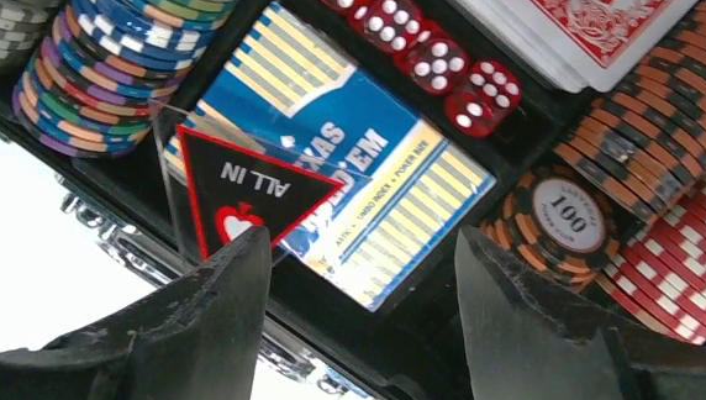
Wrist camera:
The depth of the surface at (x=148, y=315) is 9 cm.
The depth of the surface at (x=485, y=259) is 12 cm.
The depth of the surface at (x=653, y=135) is 15 cm.
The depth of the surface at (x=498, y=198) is 18 cm.
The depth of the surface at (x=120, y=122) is 16 cm.
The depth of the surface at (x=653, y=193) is 15 cm.
